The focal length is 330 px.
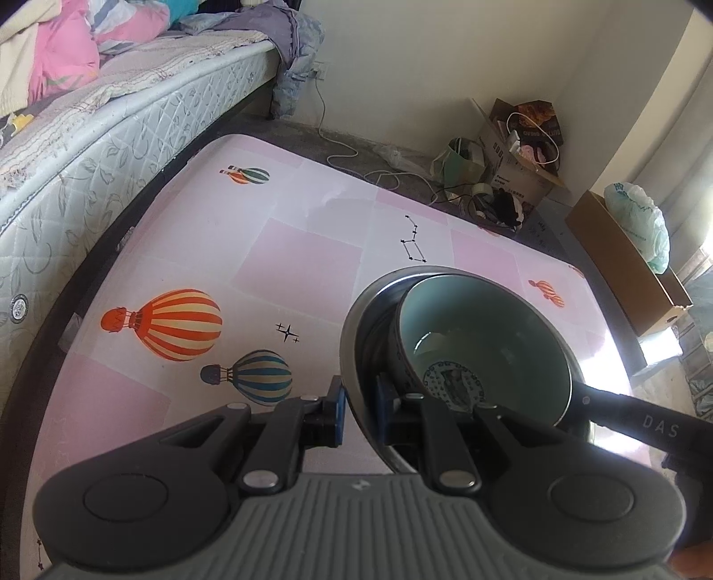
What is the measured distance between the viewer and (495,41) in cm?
106.4

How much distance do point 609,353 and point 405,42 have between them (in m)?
1.488

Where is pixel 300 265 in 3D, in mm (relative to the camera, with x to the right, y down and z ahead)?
(-52, -35, 294)

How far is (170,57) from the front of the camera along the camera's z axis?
1.677 feet

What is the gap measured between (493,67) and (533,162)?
520 millimetres

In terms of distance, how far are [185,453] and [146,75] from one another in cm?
70.4

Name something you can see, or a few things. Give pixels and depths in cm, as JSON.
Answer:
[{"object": "metal bowl", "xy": [356, 321], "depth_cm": 16.5}, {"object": "tabletop", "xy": [187, 249], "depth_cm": 26.1}]

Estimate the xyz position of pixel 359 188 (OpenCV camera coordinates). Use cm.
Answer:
(0.1, -14.7, 40.5)

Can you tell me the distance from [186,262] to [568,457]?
11.15 inches

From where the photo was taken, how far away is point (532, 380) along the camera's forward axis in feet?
0.604

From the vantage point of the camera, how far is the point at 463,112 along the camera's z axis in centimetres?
137.4

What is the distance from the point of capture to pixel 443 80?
50.02 inches

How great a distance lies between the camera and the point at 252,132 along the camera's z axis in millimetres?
1326

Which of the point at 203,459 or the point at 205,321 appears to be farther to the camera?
the point at 205,321

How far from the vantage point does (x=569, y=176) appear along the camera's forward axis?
113.5 cm

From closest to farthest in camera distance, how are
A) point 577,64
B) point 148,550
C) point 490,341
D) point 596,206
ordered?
point 148,550
point 490,341
point 596,206
point 577,64

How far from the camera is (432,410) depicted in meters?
0.092

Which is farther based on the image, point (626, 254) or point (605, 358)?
point (626, 254)
